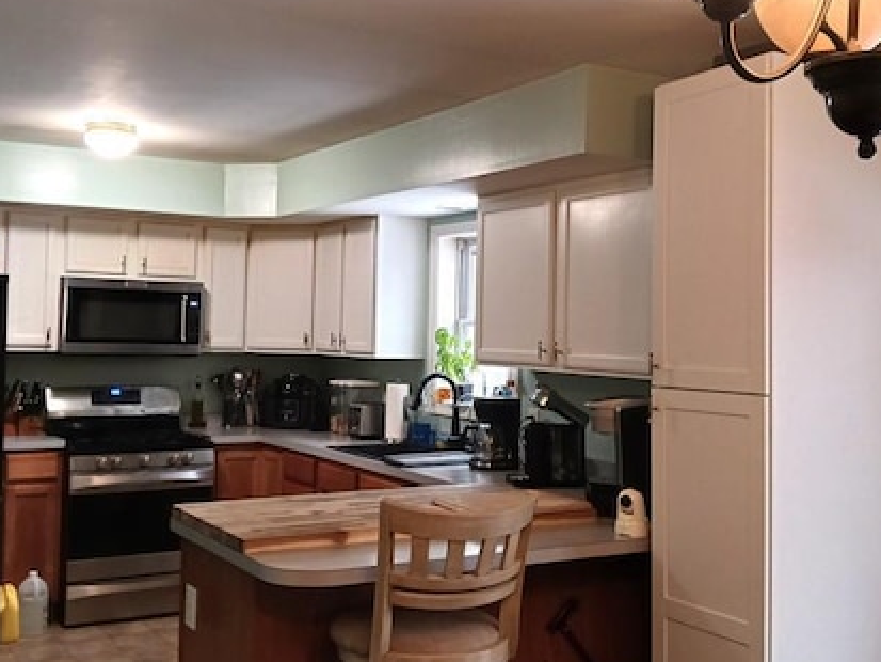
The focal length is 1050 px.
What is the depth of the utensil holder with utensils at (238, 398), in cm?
619.5
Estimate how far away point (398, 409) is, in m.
5.26
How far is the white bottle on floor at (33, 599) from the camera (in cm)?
489.8
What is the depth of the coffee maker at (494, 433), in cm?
454.7
